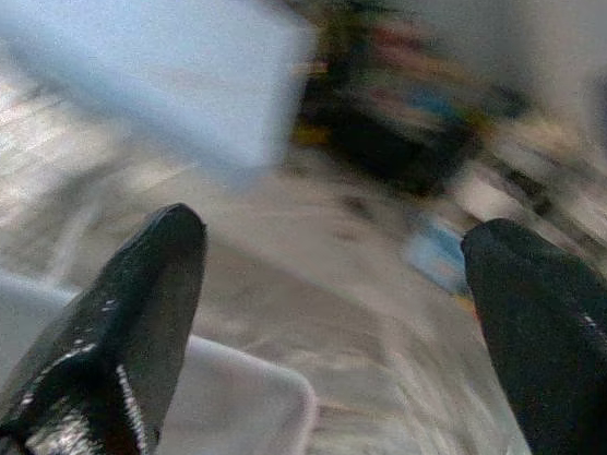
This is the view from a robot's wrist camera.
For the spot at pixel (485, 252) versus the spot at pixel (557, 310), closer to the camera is the spot at pixel (557, 310).
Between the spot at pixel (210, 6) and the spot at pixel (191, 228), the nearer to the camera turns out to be the spot at pixel (191, 228).
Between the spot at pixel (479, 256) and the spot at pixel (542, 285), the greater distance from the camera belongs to the spot at pixel (479, 256).
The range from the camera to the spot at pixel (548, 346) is 7.0 cm.
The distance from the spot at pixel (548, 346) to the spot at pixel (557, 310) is 0.7 cm.
